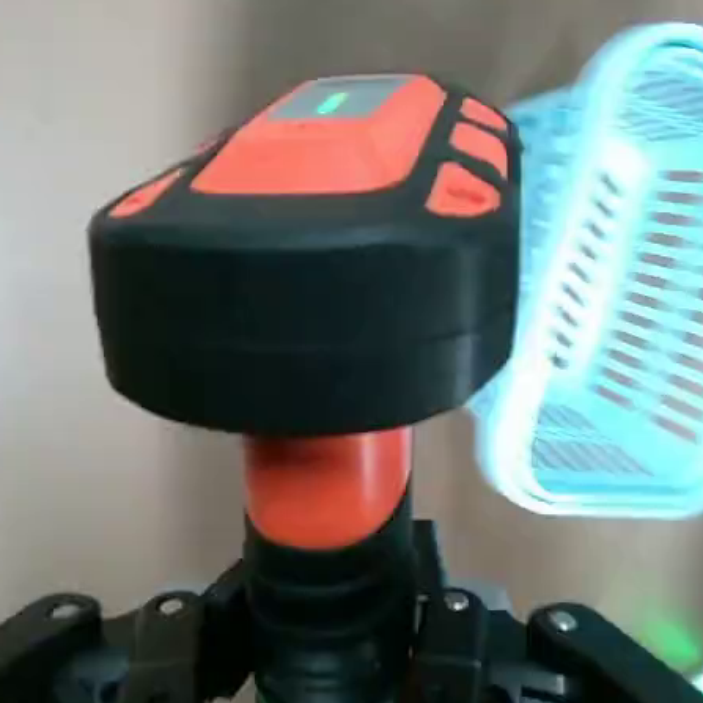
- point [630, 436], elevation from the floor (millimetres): 81
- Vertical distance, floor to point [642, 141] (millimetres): 38
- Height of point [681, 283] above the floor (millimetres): 72
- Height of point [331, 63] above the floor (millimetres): 0
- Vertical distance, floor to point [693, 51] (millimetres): 171
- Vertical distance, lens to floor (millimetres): 488
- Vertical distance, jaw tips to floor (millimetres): 357
